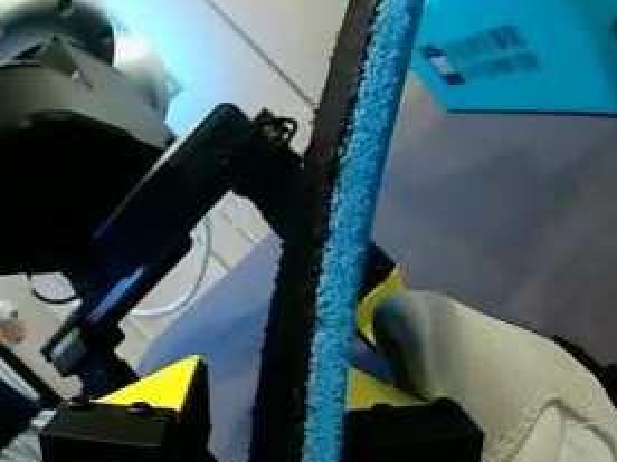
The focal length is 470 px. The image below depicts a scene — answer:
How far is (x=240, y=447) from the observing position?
0.341 metres

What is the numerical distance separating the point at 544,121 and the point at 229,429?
0.382 m

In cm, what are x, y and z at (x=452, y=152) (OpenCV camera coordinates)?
(15.6, -8.2, 48.6)

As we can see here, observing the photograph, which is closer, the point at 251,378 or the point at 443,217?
the point at 443,217

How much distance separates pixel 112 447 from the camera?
0.237ft

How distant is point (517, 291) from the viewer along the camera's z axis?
256 millimetres

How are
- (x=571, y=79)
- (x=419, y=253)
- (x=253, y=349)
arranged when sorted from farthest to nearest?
(x=253, y=349)
(x=419, y=253)
(x=571, y=79)

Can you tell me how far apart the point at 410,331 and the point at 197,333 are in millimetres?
647

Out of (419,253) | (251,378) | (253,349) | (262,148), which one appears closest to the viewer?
(262,148)

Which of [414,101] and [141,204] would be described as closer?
[141,204]

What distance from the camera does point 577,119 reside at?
0.327m

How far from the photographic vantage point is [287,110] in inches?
73.84

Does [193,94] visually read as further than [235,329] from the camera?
Yes

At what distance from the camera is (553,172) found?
0.308 m

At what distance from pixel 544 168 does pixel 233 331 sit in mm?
417

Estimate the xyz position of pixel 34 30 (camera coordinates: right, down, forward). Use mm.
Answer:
(-114, -83, 160)

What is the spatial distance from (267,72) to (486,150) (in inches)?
60.81

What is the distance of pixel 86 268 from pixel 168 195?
48 millimetres

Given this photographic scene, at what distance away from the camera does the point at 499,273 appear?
0.281 metres

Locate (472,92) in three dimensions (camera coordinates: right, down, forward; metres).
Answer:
(0.185, -0.149, 0.484)

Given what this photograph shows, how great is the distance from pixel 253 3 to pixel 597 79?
165.6 centimetres

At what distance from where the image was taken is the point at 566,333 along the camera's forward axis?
202mm

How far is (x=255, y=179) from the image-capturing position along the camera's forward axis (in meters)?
0.151
